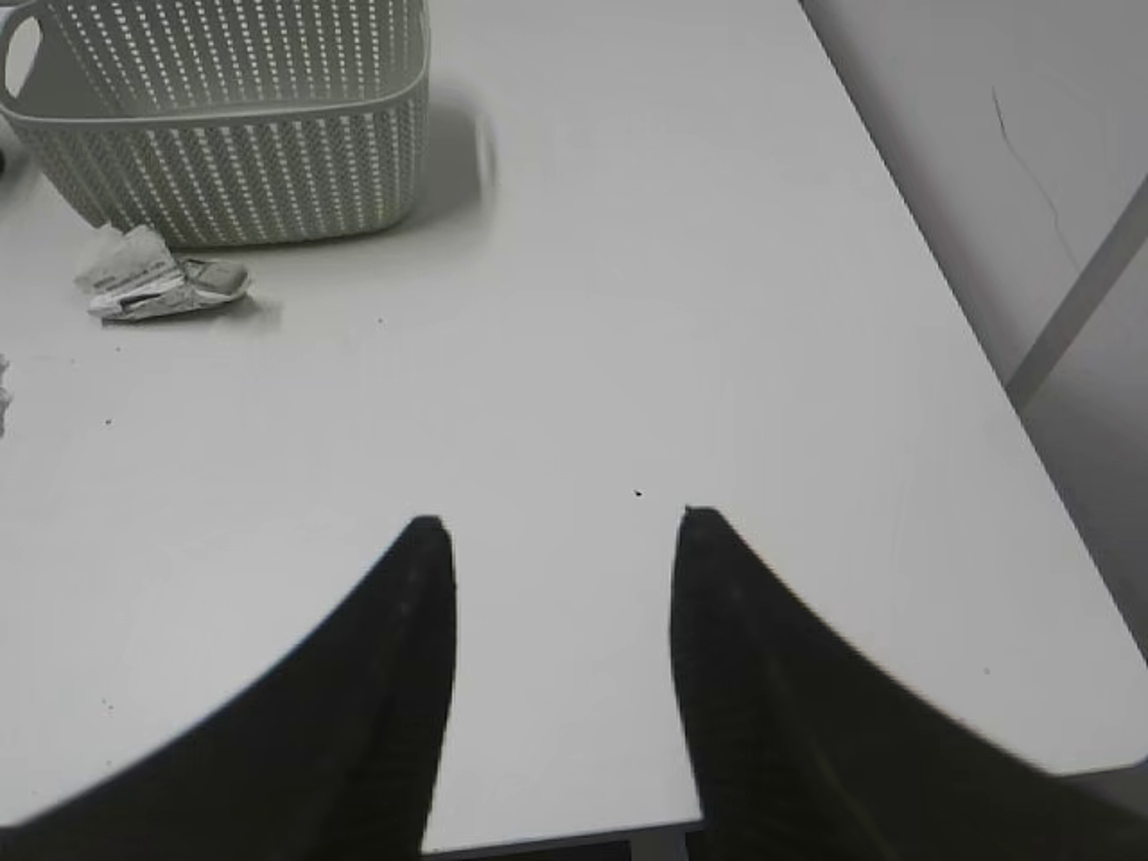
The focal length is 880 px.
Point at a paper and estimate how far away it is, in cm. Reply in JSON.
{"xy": [133, 278], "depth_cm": 43.7}
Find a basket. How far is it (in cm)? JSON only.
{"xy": [205, 121], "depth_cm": 40.1}
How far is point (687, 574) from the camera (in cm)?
10.8
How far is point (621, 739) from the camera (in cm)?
32.4
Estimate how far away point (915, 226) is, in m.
0.50
